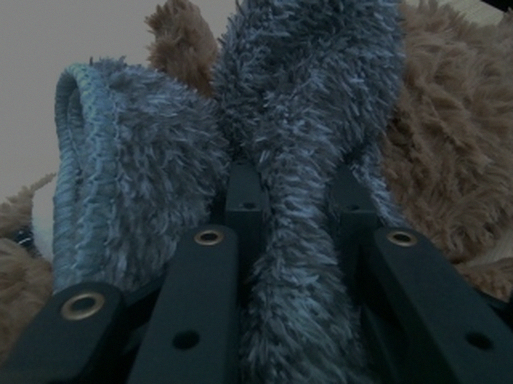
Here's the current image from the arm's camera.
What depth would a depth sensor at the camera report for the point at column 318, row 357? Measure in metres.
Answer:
Its depth is about 0.070 metres.
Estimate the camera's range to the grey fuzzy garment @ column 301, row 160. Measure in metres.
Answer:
I'd estimate 0.092 metres.
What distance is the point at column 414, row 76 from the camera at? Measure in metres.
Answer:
Maybe 0.145 metres.
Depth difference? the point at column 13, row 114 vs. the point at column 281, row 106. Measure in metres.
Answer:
Close to 0.135 metres.
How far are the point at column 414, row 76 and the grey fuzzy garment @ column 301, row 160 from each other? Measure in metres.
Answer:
I'd say 0.086 metres.
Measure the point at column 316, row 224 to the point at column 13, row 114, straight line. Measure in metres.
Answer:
Approximately 0.240 metres.
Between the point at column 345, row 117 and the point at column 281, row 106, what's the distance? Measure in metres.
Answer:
About 0.019 metres apart.
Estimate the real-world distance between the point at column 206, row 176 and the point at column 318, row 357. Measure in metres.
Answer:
Around 0.055 metres, point to point.
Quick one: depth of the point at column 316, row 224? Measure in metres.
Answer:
Estimated at 0.085 metres.
